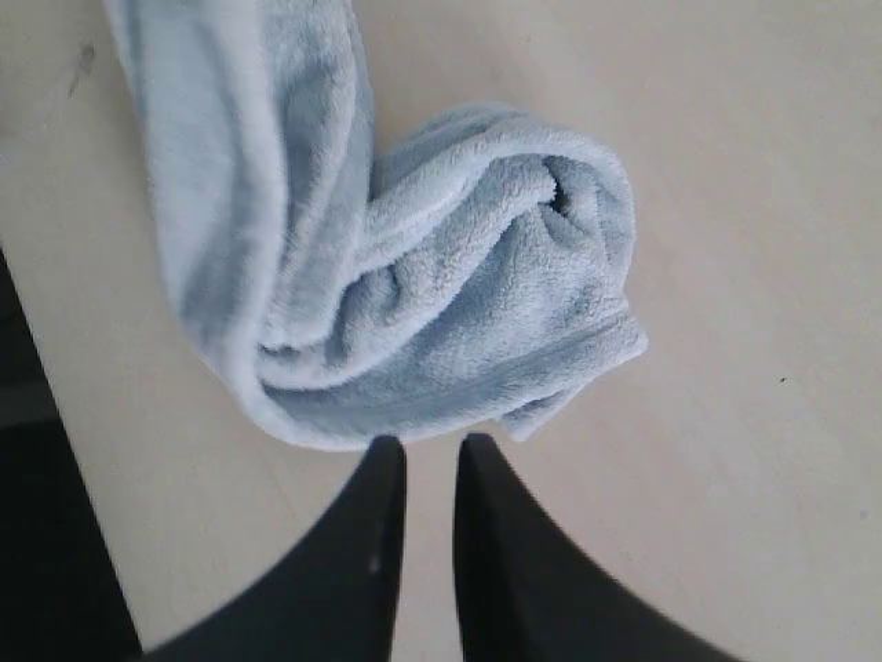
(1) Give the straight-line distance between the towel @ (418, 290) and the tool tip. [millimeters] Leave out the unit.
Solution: 183
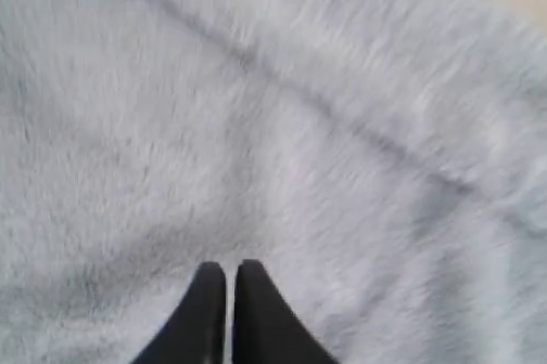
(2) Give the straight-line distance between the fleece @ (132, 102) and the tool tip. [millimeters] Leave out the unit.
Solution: 81
